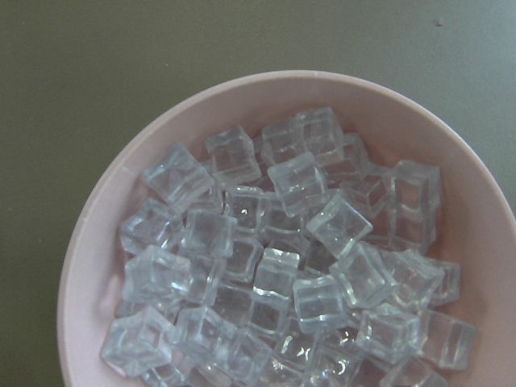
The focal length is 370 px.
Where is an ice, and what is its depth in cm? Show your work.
Pixel: (178, 177)
Opposite edges: (161, 159), (195, 198)
Apparent size = √((195 - 161)² + (198 - 159)²) = 52 px
True size ≈ 2.5 cm
Distance = focal length · true size / apparent size = 370 · 2.5 / 52 = 17.8 cm
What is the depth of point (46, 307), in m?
0.237
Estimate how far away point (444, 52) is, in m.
0.281
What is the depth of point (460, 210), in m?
0.188
